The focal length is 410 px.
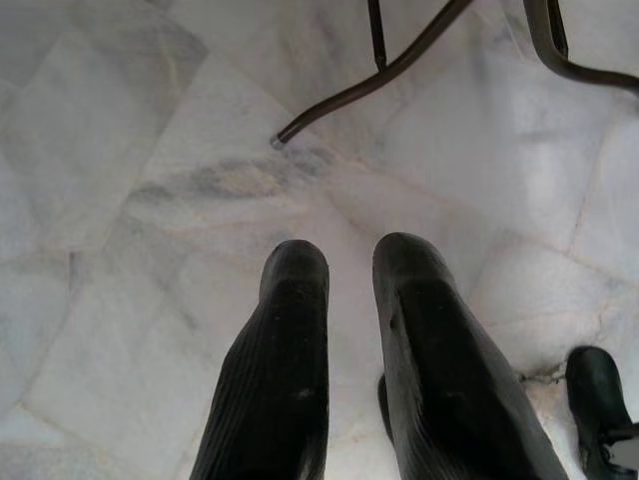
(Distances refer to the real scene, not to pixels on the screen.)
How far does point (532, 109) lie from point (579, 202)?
17.0 cm

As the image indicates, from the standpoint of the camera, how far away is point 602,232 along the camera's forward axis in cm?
63.1

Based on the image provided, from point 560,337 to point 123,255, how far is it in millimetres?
743

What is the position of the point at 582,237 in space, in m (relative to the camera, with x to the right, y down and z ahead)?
(0.410, -0.001, 0.634)

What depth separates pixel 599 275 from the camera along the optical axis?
0.62 metres

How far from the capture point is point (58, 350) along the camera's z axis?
2.349 feet

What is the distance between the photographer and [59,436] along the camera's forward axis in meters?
0.69

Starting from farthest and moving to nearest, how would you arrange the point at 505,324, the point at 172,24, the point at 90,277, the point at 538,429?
the point at 172,24
the point at 90,277
the point at 505,324
the point at 538,429

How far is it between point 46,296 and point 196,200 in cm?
33.0

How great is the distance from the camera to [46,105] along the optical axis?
2.839ft

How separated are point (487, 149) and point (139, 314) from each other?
0.65 meters

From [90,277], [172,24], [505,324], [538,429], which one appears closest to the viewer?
[538,429]

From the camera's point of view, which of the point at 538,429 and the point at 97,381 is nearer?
the point at 538,429

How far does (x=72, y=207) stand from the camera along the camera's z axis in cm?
78.5

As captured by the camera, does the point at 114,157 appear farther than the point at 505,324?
Yes

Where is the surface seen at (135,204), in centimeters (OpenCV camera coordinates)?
(-34.5, -6.3, 75.2)

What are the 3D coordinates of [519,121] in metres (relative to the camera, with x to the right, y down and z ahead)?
(0.327, -0.193, 0.669)

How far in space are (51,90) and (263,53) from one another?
0.48 meters

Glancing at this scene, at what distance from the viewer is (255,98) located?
746mm

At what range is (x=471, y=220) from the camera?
2.148ft

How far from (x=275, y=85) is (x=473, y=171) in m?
0.38

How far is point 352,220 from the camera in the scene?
677 millimetres

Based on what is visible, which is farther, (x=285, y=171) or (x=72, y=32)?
(x=72, y=32)
